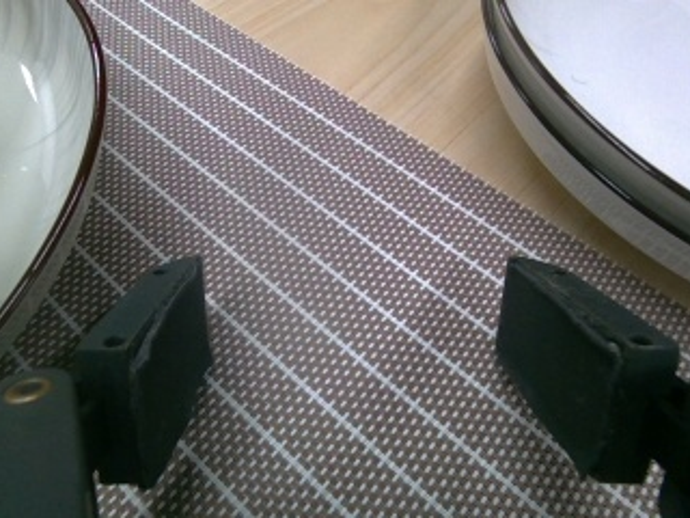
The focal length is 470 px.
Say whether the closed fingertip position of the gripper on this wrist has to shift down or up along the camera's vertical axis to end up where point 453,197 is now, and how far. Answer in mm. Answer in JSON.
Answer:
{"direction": "up", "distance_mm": 24}

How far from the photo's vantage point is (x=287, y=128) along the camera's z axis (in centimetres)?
14.1

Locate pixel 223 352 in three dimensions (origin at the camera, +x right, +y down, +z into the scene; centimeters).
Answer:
(-2.8, 2.1, 10.5)

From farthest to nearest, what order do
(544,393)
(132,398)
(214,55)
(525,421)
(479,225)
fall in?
(214,55)
(479,225)
(525,421)
(544,393)
(132,398)

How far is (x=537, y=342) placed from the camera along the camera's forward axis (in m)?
0.08

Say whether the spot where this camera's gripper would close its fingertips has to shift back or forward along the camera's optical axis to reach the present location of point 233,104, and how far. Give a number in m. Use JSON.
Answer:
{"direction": "forward", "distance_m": 0.031}

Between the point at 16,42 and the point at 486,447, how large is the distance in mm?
163

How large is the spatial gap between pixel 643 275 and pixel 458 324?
0.05 meters

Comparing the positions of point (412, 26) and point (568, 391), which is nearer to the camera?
point (568, 391)

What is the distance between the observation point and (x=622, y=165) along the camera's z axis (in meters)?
0.09

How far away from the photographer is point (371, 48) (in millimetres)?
163

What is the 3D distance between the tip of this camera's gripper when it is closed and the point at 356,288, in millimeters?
3

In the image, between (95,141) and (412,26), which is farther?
(412,26)

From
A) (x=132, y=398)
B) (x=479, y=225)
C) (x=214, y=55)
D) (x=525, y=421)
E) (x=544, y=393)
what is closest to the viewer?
(x=132, y=398)

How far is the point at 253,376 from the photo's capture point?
10.3 centimetres

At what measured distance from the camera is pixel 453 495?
9.5cm

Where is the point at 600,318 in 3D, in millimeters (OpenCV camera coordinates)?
(38, 9, 72)

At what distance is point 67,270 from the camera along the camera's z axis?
11.1cm

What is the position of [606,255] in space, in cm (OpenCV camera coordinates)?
(6.8, -0.1, 12.7)

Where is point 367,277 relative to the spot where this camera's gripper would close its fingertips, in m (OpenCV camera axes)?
(0.005, -0.003, 0.004)

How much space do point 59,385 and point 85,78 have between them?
0.257 feet

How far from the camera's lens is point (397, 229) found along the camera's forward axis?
0.12 meters

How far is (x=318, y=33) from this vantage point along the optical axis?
0.541 feet

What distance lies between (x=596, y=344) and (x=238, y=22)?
15.6 cm

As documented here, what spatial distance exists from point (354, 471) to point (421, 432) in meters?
0.02

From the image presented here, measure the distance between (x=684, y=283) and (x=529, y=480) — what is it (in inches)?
2.64
